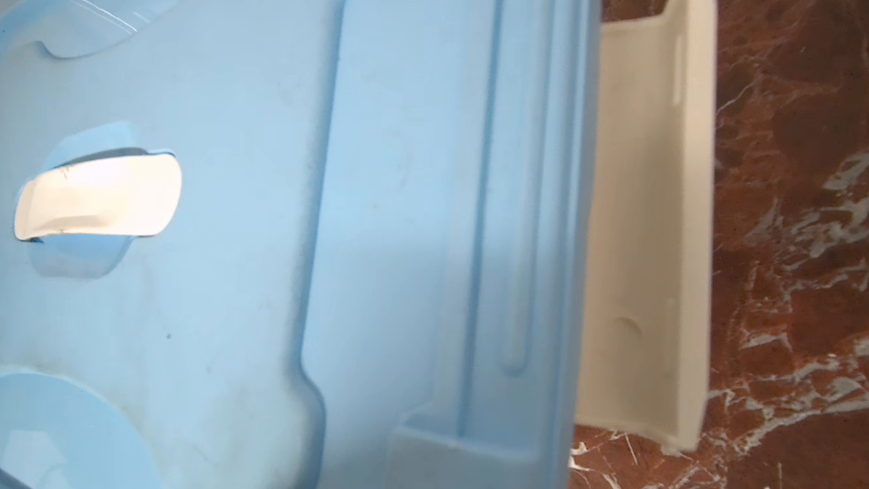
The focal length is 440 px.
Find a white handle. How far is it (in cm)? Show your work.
Pixel: (108, 195)
Edge pixels: (96, 159), (99, 234)
Size in the image = sqrt((99 - 96)^2 + (234 - 159)^2) = 75 px
Real size ≈ 2.6 cm
Distance = focal length * real size / size in the image = 440 * 2.6 / 75 = 15.3 cm
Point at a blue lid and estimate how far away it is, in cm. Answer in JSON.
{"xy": [308, 361], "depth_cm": 9.7}
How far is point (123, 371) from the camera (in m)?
0.133
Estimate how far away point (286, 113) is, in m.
0.112
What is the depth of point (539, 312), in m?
0.073
